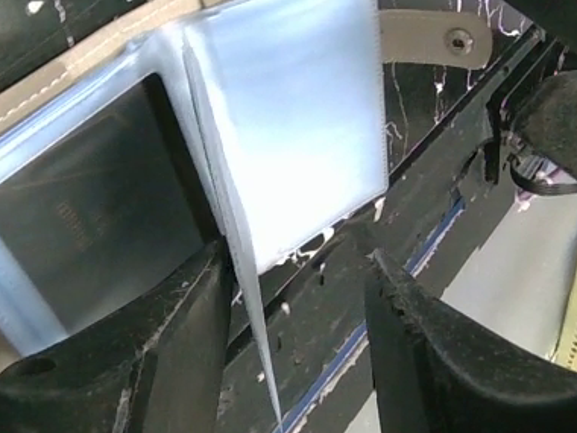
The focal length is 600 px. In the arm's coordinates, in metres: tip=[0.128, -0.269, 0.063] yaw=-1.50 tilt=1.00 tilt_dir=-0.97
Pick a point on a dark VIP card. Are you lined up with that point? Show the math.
Dark VIP card: pixel (104, 216)
Where the gripper would land if lowered vertically: (176, 209)
Offset right in the picture ≈ -0.023 m
Offset up in the picture ≈ 0.007 m
Picture right, in the arm's axes = (cos(yaw), sin(yaw)) = (cos(-1.50), sin(-1.50)) = (0.071, -0.997)
Picture up, in the arm's axes = (-sin(yaw), cos(yaw)) = (0.997, 0.071)
Move = offset right × picture right + offset up × picture up = -0.023 × (0.071, -0.997) + 0.007 × (0.997, 0.071) = (0.005, 0.023) m
Target = tip + move = (0.128, -0.269) + (0.005, 0.023) = (0.133, -0.246) m
Distance to move = √(0.005² + 0.023²) = 0.024 m
Lined up (within 0.02 m)? 0.024 ≥ 0.02, so no
